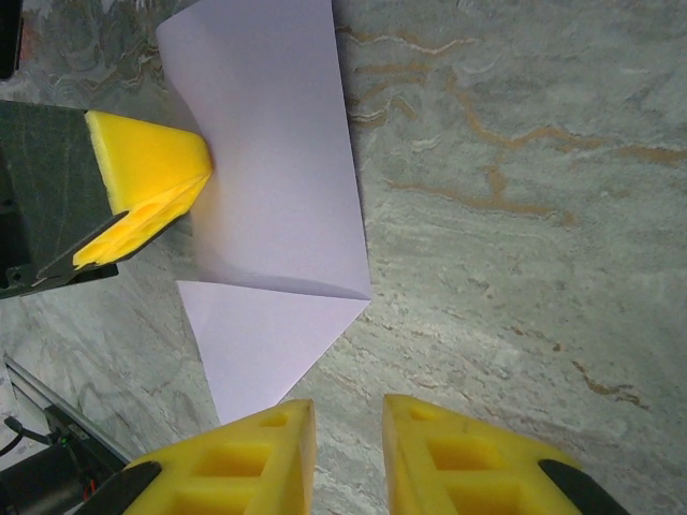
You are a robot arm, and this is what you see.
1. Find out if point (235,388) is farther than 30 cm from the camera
Nope
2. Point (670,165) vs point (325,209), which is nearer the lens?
Depth-wise, of point (670,165) and point (325,209), the nearer is point (670,165).
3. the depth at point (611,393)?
The depth of point (611,393) is 9.3 cm.
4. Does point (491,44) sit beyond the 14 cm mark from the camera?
Nope
